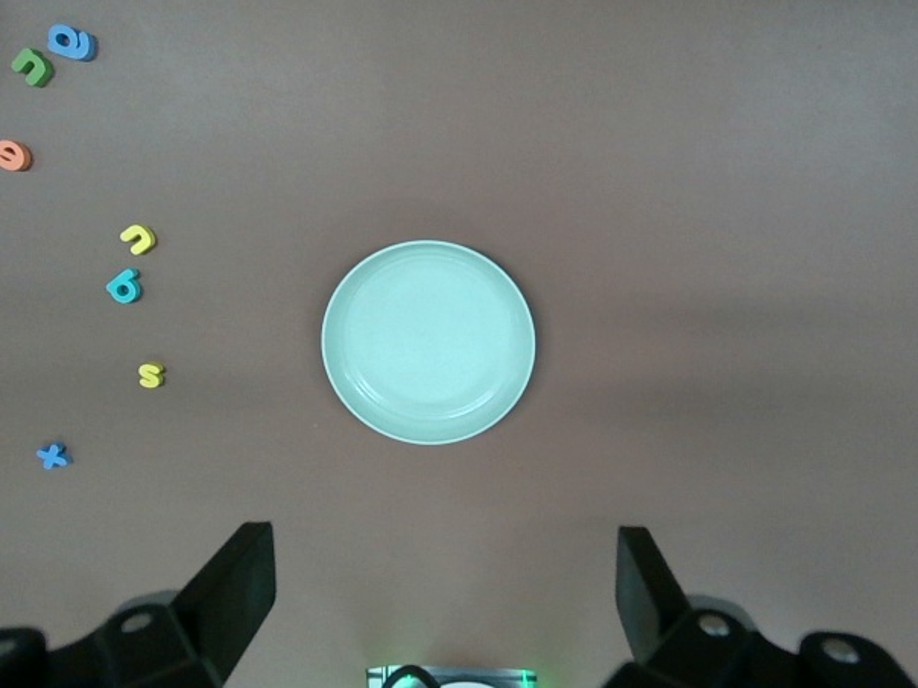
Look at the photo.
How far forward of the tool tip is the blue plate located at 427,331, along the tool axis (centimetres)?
40.8 centimetres.
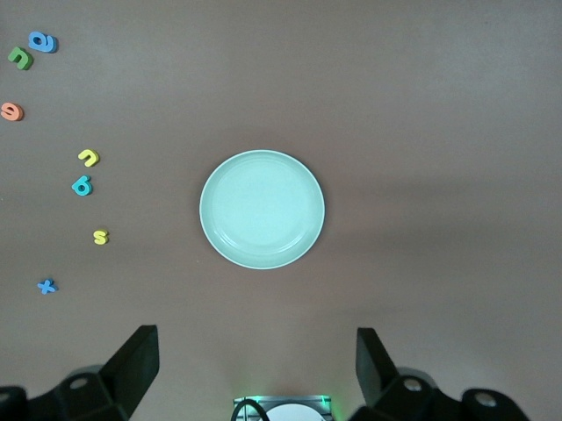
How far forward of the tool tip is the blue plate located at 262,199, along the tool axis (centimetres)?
40.1 centimetres.
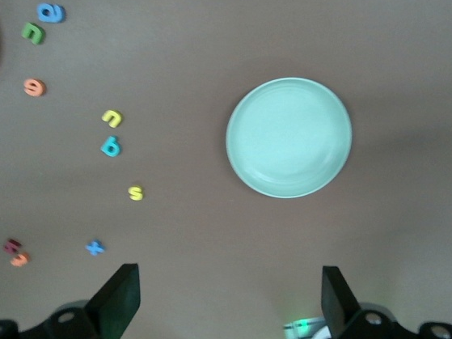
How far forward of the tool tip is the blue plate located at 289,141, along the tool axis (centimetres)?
36.6 centimetres.
